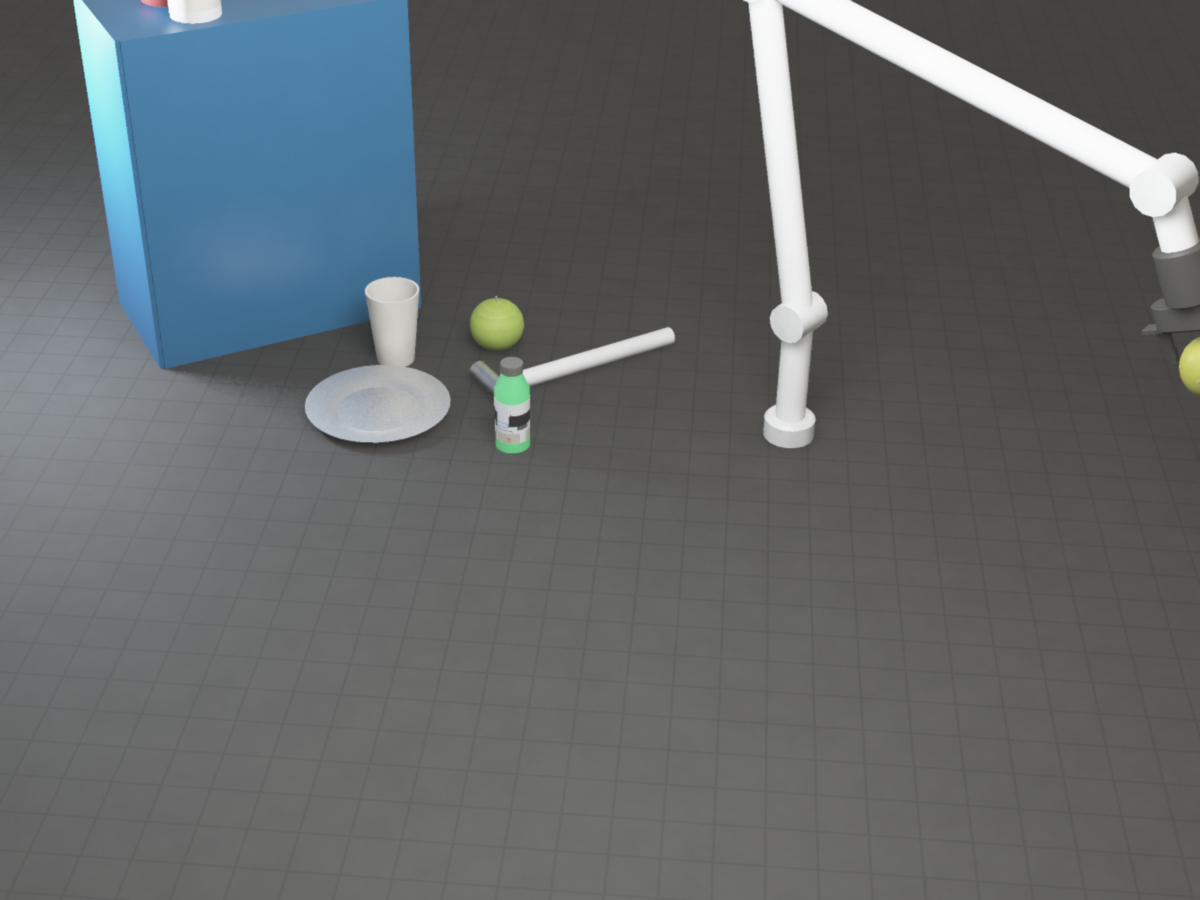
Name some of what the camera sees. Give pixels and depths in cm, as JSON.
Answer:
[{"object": "hammer", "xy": [578, 360], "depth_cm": 258.2}, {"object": "bottle", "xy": [512, 407], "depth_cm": 238.2}]

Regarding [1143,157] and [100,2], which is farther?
[100,2]

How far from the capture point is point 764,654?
2.085m

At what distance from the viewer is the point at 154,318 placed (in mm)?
2544

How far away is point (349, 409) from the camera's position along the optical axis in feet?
8.199

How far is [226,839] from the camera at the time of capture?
6.008 feet

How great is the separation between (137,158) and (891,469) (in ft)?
3.570

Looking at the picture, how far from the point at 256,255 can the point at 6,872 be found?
1.047 metres

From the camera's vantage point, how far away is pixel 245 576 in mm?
2191

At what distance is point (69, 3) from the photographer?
3.809 meters

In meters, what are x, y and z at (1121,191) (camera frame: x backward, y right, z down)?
(-3.127, 0.904, -0.448)

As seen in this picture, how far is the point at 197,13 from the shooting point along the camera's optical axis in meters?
2.367

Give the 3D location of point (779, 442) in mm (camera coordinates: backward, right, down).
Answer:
(-2436, 242, -10)

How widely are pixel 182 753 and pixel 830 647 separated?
29.14 inches

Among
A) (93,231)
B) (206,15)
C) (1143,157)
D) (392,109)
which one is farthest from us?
(93,231)

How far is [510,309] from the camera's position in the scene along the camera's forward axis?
8.570ft

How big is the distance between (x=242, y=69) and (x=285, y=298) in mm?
358

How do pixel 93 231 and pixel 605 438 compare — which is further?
pixel 93 231
